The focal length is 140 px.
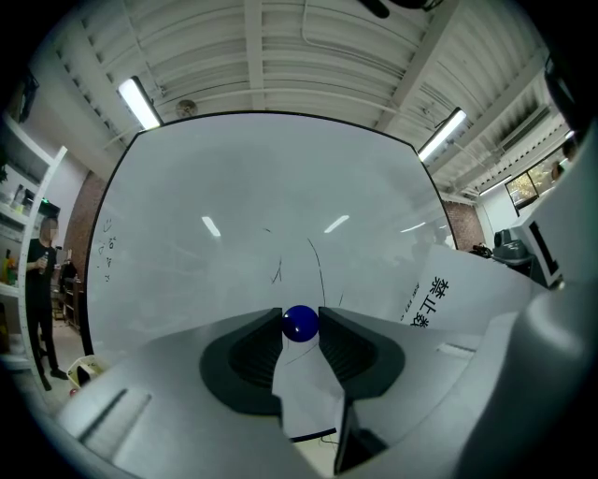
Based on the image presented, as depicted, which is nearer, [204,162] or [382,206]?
[204,162]

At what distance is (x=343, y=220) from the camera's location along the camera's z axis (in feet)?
0.912

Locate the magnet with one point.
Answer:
(301, 323)

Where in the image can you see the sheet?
(462, 294)

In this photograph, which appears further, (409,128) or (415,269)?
(409,128)

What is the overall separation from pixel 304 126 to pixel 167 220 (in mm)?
429

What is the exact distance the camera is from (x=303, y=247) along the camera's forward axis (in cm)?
24.7

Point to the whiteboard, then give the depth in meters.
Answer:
[243,233], 0.236 meters

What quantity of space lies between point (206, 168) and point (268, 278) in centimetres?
27.0

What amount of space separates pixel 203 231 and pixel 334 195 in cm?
27.1

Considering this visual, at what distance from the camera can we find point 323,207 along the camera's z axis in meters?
0.278

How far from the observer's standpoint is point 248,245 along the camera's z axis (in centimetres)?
23.1

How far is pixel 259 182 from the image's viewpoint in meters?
0.270

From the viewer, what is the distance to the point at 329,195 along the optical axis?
0.290 m

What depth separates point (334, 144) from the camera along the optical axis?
352mm

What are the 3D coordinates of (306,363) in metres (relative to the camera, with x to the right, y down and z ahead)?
(0.015, 0.206, 0.190)

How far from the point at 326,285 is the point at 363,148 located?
425mm

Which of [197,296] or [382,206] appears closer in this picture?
[197,296]

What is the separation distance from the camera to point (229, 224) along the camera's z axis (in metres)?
0.236

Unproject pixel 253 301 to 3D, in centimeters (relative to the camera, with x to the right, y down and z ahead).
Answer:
(-7.0, 9.9, 20.8)
